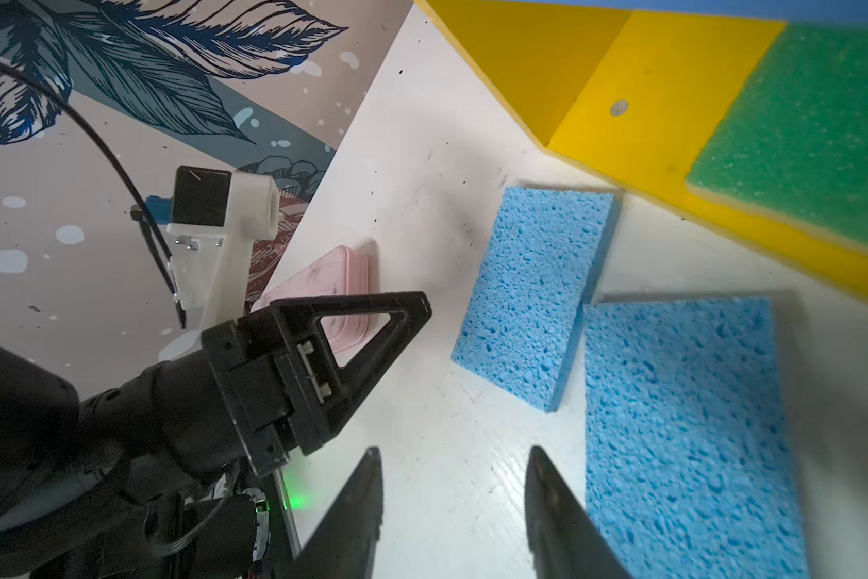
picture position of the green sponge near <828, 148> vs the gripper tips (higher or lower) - higher
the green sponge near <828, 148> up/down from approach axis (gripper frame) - up 6.6 centimeters
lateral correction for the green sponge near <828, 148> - right 14.2 centimeters
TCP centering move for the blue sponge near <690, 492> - right 9.7 centimeters; down 5.3 centimeters
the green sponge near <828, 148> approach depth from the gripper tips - 7.1 centimeters
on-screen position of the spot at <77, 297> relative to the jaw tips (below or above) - above
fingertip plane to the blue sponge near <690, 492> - 2.4 centimeters
